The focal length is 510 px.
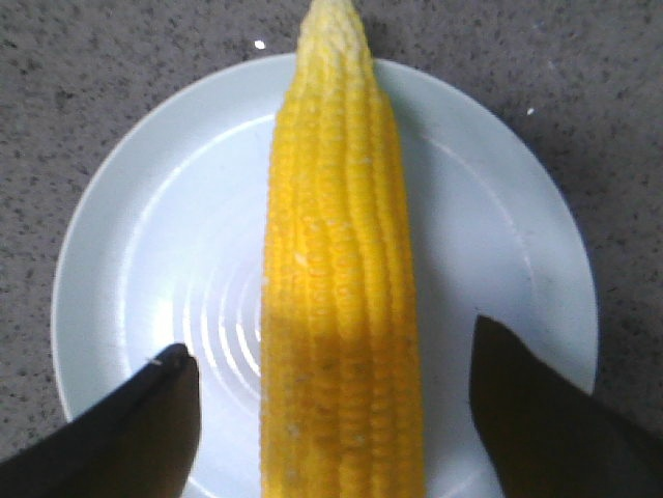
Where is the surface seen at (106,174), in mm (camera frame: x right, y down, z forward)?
(-80, -22, 184)

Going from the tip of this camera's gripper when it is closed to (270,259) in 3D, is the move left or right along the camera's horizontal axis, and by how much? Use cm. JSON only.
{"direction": "left", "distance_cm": 2.0}

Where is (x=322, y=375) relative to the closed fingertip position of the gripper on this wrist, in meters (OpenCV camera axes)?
(-0.004, 0.005, 0.021)

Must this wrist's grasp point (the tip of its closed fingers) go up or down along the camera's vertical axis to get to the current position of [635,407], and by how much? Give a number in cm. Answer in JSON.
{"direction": "down", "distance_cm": 2.6}

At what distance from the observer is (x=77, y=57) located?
0.210 m

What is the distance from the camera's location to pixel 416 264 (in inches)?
7.20

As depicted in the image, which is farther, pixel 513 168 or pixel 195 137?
pixel 195 137

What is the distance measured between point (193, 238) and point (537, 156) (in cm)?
13.1

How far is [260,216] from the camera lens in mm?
193

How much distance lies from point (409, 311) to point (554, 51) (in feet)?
0.371

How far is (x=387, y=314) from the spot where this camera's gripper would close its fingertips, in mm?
31

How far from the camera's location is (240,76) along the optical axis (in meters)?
0.178

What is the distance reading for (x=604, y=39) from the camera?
185mm

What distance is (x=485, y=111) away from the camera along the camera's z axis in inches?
6.53

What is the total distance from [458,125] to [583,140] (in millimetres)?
50

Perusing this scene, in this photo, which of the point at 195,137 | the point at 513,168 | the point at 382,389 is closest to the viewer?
the point at 382,389

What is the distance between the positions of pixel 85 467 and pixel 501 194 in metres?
0.145

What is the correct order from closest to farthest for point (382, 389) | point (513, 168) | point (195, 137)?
point (382, 389), point (513, 168), point (195, 137)

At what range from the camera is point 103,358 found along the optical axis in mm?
188

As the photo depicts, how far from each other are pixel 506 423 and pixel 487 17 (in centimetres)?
15.0

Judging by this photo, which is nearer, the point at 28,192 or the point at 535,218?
the point at 535,218

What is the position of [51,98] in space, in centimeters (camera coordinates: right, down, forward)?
(-11.3, -5.7, 21.0)

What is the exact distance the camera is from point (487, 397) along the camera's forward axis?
108 mm

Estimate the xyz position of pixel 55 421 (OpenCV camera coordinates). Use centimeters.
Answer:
(-10.6, 7.2, 20.0)

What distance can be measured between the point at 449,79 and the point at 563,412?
139 mm

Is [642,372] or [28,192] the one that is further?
[28,192]

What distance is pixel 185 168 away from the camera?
19.5cm
